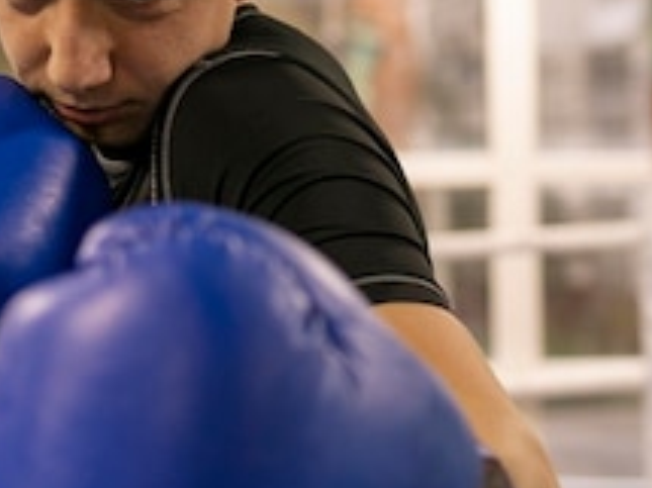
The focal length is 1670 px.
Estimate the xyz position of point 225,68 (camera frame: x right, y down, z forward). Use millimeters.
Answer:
(-48, -85, 808)

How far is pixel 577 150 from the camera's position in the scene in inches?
201

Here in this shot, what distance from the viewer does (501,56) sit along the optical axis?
4.90 meters

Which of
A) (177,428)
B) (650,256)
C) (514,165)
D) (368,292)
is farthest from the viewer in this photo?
(514,165)

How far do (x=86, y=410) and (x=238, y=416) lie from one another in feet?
0.16

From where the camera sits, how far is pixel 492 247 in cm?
306

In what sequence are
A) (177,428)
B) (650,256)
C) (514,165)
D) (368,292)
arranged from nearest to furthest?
(177,428), (368,292), (650,256), (514,165)

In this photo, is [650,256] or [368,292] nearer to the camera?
[368,292]

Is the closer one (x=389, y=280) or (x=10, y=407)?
(x=10, y=407)

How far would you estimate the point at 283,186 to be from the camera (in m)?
0.75

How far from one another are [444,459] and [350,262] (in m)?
0.13

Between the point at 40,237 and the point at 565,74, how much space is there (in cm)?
444

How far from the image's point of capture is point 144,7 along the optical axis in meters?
0.79

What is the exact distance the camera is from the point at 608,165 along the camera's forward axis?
16.5 ft

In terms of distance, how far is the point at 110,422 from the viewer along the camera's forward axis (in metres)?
0.53

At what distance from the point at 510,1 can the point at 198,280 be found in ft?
14.6

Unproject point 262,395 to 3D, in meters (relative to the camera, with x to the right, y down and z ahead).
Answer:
(-0.02, 0.05, 0.55)

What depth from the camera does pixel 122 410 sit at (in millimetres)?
531

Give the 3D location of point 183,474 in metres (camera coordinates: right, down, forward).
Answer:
(-0.05, 0.07, 0.53)

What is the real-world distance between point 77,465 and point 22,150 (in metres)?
0.35

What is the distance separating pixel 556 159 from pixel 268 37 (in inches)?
166

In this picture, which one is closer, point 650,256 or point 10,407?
point 10,407

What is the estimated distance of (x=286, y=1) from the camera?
4881 millimetres
